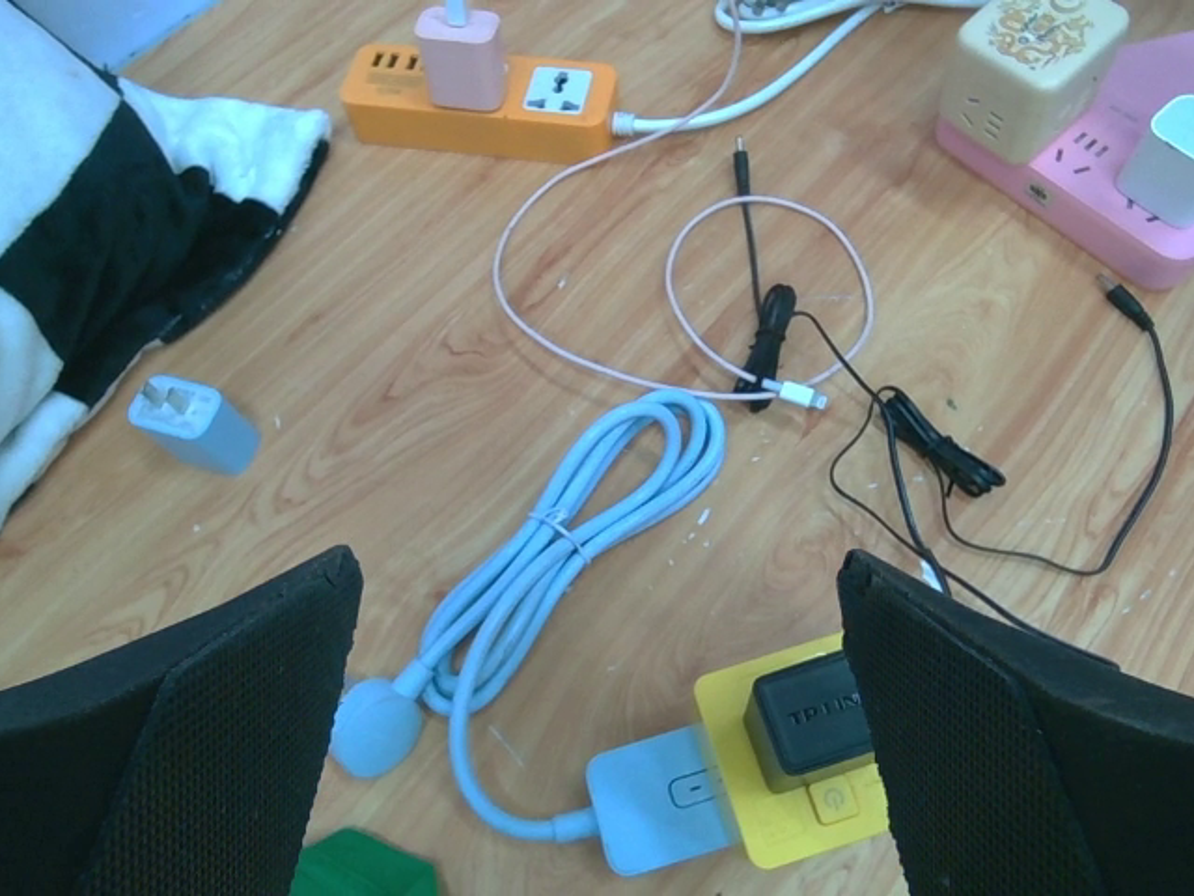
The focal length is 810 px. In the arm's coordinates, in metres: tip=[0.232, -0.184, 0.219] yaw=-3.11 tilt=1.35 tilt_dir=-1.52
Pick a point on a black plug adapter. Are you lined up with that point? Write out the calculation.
Black plug adapter: pixel (805, 719)
Where the gripper would land if it went straight down: (645, 730)
Error right in the picture ≈ 0.046 m
Error up in the picture ≈ -0.017 m
Picture right, in the arm's axes = (cos(yaw), sin(yaw)) = (cos(-3.11), sin(-3.11)) = (-1.000, -0.032)
Picture up, in the arm's axes = (-sin(yaw), cos(yaw)) = (0.032, -1.000)
Move = error right × picture right + error up × picture up = 0.046 × (-1.000, -0.032) + (-0.017) × (0.032, -1.000) = (-0.047, 0.016) m
Goal = tip + move = (0.232, -0.184) + (-0.047, 0.016) = (0.185, -0.168) m
Length of the move = √((-0.047)² + 0.016²) = 0.050 m
Lined up (within 0.02 m)? 0.050 ≥ 0.02, so no
